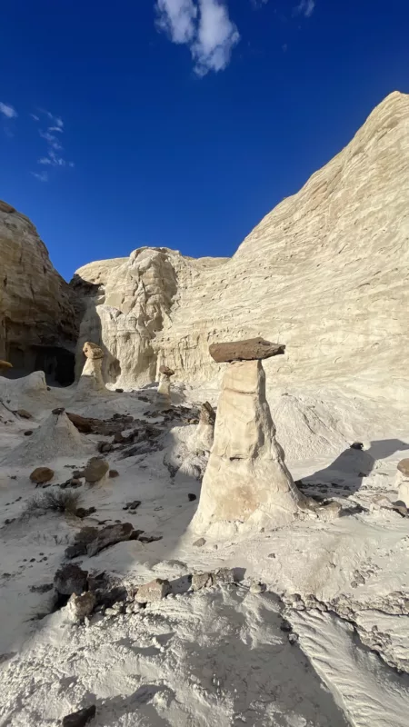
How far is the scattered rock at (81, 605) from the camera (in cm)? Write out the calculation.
Edges: (81, 593), (81, 622)
True size ~ 23.4 cm
Size in the image = 622 - 593 = 29 px
Focal length ~ 340 px
Depth = focal length * true size / size in the image = 340 * 23.4 / 29 = 274.3 cm
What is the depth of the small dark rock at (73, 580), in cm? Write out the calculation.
Edges: (53, 580), (88, 580)
True size ~ 31.8 cm
Size in the image = 88 - 53 = 35 px
Depth = focal length * true size / size in the image = 340 * 31.8 / 35 = 308.9 cm
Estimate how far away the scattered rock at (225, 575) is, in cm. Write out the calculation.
Edges: (213, 576), (234, 576)
True size ~ 18.7 cm
Size in the image = 234 - 213 = 21 px
Depth = focal length * true size / size in the image = 340 * 18.7 / 21 = 302.8 cm
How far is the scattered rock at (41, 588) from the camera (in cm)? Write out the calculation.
Edges: (30, 590), (53, 585)
True size ~ 21.3 cm
Size in the image = sqrt((53 - 30)**2 + (590 - 585)**2) = 24 px
Depth = focal length * true size / size in the image = 340 * 21.3 / 24 = 301.8 cm
